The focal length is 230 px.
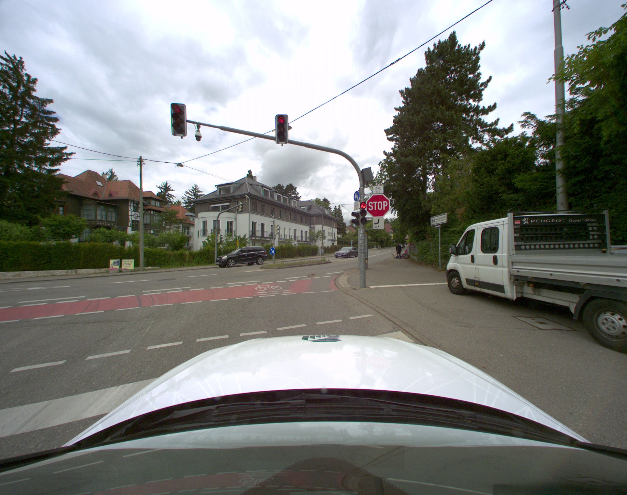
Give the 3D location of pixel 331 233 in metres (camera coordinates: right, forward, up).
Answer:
(3.65, 65.57, 3.57)

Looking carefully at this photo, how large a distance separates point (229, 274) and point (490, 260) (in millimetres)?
12597

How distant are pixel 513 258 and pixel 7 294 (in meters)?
16.7

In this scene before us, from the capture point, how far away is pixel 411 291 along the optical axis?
26.2 feet

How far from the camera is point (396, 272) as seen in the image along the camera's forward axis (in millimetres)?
12800

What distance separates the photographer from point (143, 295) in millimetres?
7843

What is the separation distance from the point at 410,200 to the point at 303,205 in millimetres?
50819

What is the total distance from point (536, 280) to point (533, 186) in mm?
4569

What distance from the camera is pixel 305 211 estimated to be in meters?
51.6

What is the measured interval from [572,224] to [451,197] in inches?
322

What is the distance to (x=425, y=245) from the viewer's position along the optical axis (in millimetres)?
16691

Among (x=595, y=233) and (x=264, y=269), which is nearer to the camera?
(x=595, y=233)

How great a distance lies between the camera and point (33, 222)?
27092 millimetres

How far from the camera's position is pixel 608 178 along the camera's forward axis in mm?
6030

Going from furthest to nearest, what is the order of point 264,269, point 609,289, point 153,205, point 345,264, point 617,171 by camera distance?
point 153,205
point 345,264
point 264,269
point 617,171
point 609,289

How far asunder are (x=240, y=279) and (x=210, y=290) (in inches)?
118

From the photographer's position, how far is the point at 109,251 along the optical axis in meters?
20.5

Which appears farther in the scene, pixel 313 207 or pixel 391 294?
pixel 313 207

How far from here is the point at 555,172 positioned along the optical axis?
6991 millimetres

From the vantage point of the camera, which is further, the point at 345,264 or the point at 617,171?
the point at 345,264

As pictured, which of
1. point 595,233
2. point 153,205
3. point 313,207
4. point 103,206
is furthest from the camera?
point 313,207

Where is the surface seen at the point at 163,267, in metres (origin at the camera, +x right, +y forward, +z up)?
(-14.91, 22.60, -2.04)

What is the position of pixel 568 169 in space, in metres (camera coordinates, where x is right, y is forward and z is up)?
(7.20, 6.73, 2.18)
